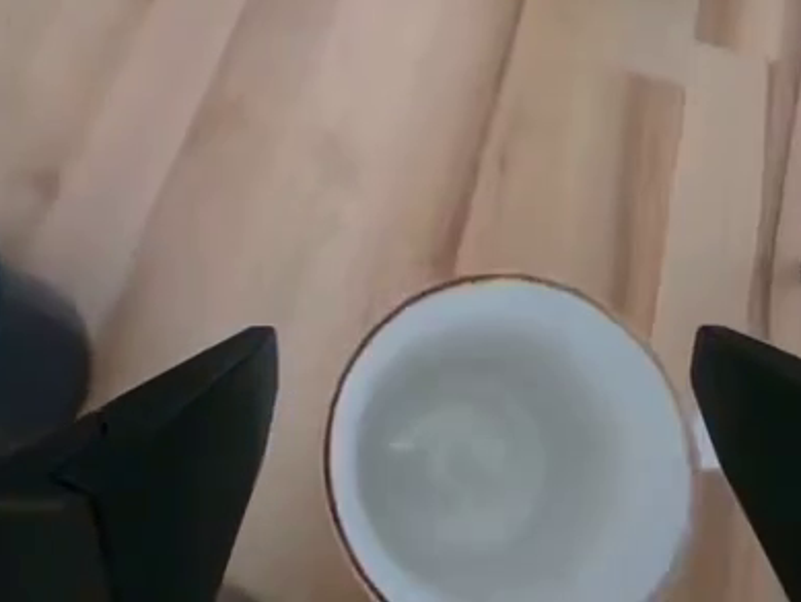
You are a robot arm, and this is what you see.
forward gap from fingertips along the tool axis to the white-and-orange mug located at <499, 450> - 41 millimetres
